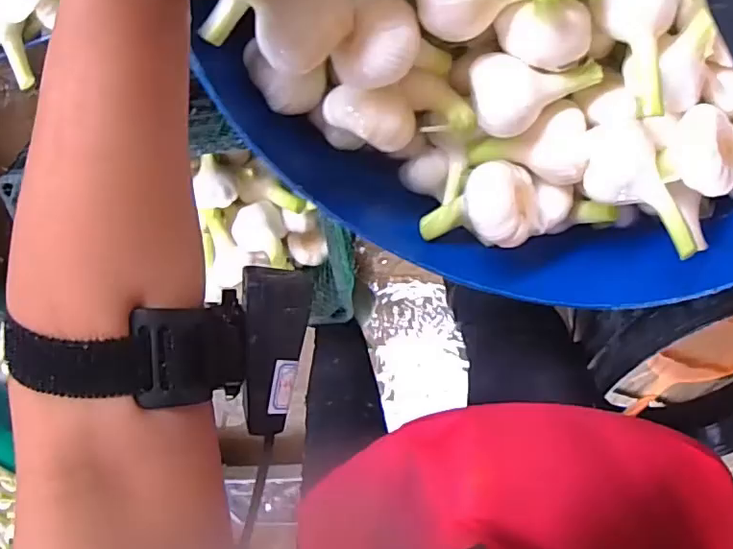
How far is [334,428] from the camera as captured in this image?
0.74 m

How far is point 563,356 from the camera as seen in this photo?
50.8cm

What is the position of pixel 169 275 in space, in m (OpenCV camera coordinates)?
(-0.073, 0.001, 0.210)

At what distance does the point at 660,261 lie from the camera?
41.2 centimetres

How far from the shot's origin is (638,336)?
0.54 m

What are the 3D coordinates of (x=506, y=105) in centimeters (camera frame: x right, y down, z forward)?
(7.9, -9.7, 32.0)

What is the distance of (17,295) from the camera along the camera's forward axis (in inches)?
7.50

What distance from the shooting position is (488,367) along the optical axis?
561 millimetres

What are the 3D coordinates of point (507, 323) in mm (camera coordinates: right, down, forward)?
(140, 50, 580)

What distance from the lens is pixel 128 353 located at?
0.20 metres

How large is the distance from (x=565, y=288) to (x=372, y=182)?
0.512 feet

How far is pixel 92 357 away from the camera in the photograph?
189 millimetres

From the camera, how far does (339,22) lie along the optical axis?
0.28 meters
